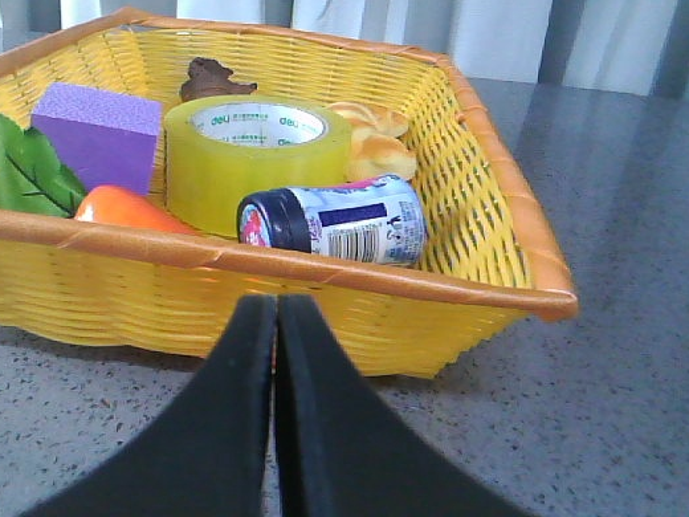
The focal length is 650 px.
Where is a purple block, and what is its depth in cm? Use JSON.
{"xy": [102, 130], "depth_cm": 31.9}
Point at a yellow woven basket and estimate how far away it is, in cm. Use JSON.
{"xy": [480, 178], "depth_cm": 32.9}
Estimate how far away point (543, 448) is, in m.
0.254
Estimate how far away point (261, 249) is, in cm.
21.0
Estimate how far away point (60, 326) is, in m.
0.257
